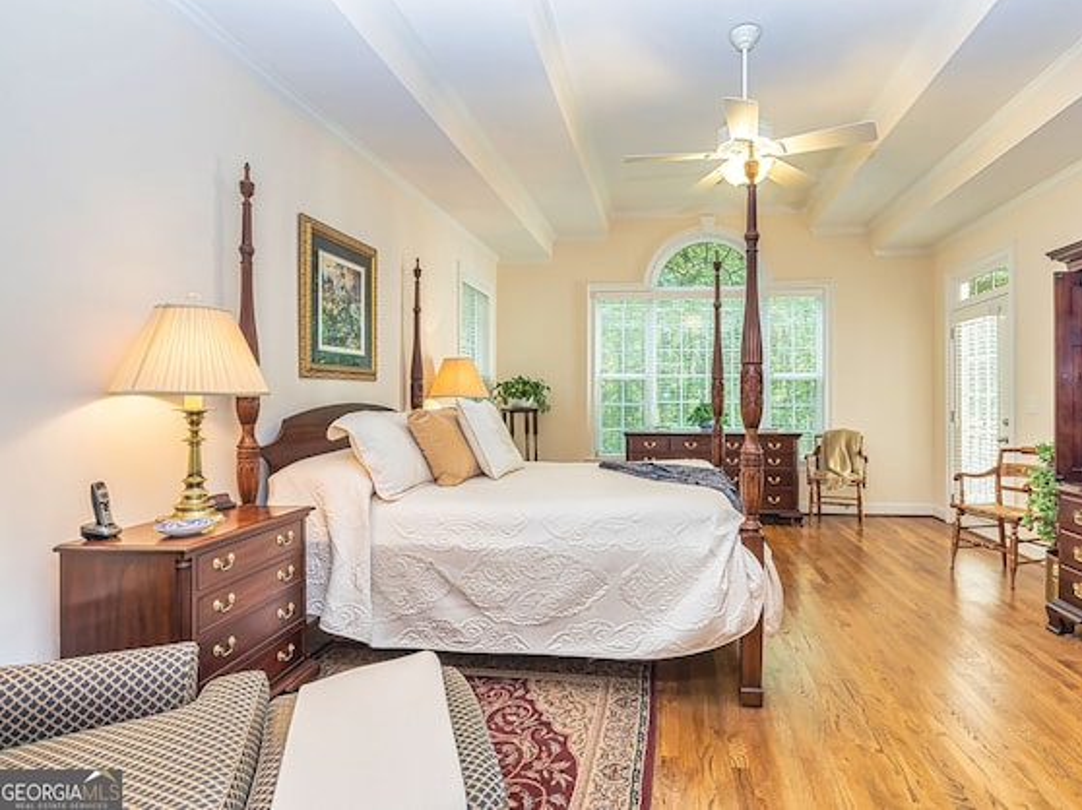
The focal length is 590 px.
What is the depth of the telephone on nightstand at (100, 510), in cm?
169.1
